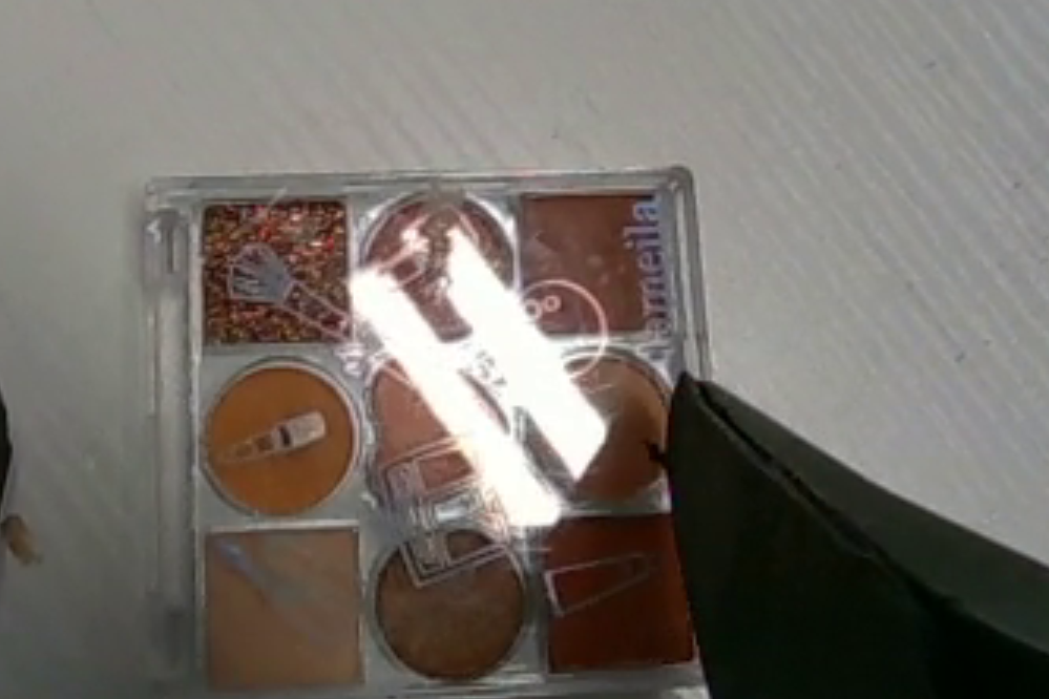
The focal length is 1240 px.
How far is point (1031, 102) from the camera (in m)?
0.174
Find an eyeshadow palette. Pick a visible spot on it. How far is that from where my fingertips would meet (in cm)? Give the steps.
Where the fingertips would meet: at (333, 411), depth ≈ 14.9 cm
Eyeshadow palette: at (417, 373), depth ≈ 16.1 cm
Ahead = object depth − fingertip depth = 16.1 − 14.9 = 1.2 cm
Right of the fingertips ≈ 1.0 cm
Down from the fingertips ≈ -0.4 cm
Total distance = √(ahead² + right² + down²) = √(1.2² + 1.0² + (-0.4)²) = 1.6 cm
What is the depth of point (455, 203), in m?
0.166
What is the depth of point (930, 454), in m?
0.164
